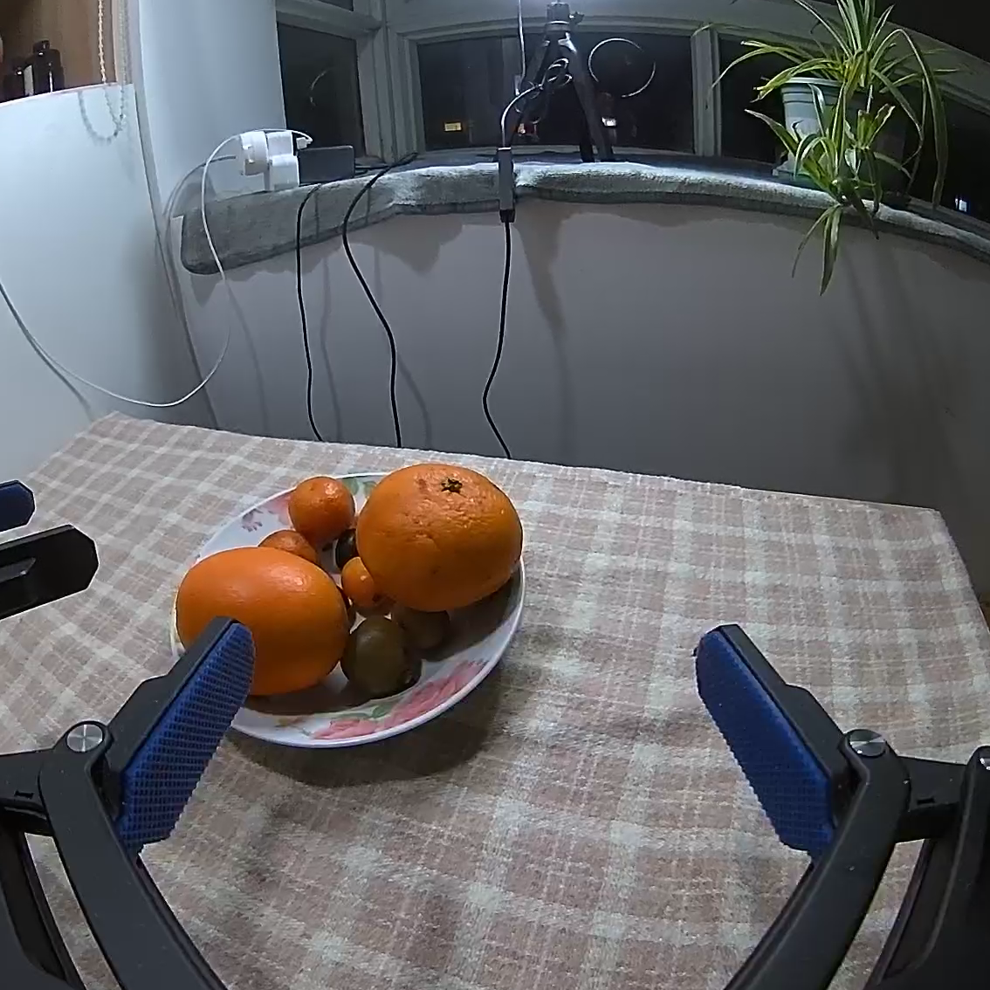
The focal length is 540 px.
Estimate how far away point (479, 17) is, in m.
0.870
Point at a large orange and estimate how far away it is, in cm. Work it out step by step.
Position in the image: (436, 530)
Edges: (368, 570), (509, 500)
Apparent size = √((509 − 368)² + (570 − 500)²) = 157 px
Physical size ≈ 6.6 cm
Depth = focal length × physical size ÷ apparent size = 540 × 6.6 ÷ 157 = 22.7 cm
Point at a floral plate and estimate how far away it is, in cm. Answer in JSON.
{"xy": [329, 715], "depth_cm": 20.1}
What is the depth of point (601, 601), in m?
0.267
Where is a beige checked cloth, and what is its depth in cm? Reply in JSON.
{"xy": [547, 869], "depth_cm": 15.5}
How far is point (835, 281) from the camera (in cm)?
37.7
